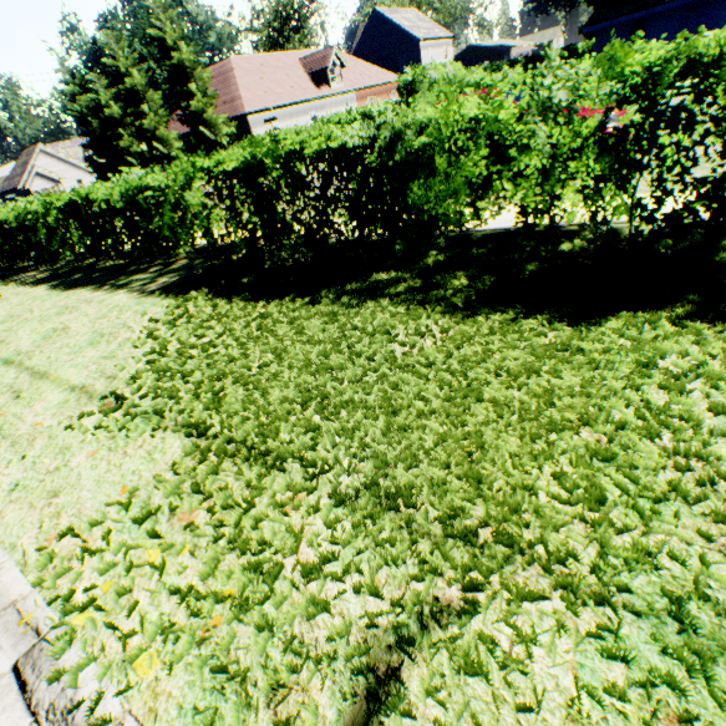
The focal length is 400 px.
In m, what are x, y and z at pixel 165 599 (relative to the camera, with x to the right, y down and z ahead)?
(-1.06, 1.27, 2.12)

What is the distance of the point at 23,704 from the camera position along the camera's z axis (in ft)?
6.01

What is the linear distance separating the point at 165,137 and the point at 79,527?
37720 mm

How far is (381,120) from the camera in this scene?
4704mm

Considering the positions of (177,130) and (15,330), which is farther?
(177,130)

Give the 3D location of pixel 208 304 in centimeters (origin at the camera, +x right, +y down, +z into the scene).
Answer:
(-228, -86, 588)

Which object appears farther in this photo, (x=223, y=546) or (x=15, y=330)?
(x=15, y=330)

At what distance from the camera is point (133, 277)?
866cm

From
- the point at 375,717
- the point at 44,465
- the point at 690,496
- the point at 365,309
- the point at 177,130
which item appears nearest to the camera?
the point at 375,717

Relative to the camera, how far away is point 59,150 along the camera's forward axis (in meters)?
60.9

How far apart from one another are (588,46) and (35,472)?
67.3 meters

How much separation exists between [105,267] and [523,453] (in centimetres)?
1150

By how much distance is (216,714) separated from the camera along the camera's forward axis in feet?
5.33

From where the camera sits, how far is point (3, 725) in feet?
5.83

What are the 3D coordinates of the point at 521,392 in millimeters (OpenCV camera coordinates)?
(1091, 208, 2752)

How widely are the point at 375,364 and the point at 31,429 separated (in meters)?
3.57

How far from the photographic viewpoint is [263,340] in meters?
4.37

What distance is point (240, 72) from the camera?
32.9 meters

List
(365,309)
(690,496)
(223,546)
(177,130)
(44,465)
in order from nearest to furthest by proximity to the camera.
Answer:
(690,496) → (223,546) → (44,465) → (365,309) → (177,130)

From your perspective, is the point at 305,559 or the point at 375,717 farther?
the point at 305,559

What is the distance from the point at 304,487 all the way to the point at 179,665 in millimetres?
1034

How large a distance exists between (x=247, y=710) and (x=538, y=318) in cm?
331

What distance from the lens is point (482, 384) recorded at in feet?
9.70
